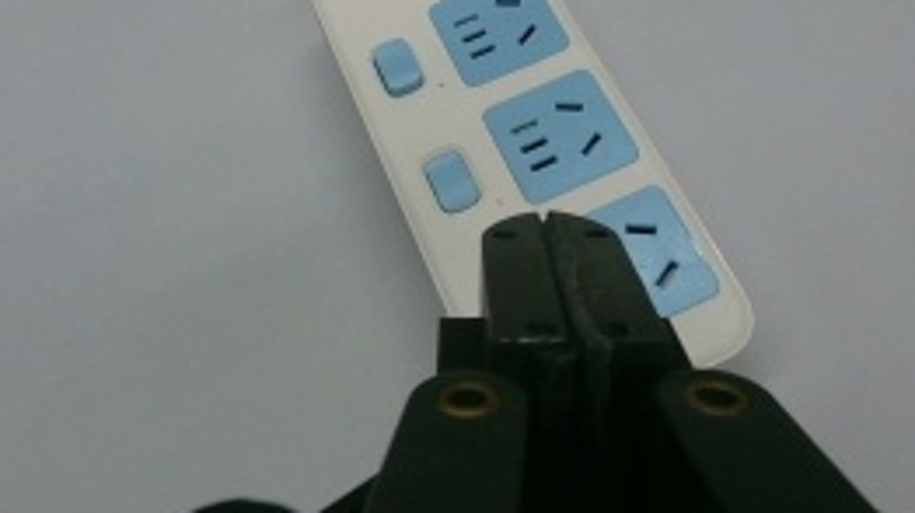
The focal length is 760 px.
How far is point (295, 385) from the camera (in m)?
0.221
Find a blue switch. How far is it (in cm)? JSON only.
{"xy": [448, 176], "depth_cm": 21.1}
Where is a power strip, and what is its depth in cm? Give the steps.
Position in the image: (501, 120)
Edges: (414, 230), (624, 104)
Size in the image = √((624 - 414)² + (230 - 104)²) = 245 px
True size ≈ 6.9 cm
Distance from the camera = focal length · true size / size in the image = 760 · 6.9 / 245 = 21.4 cm
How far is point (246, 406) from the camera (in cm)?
22.0
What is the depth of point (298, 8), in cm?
27.8
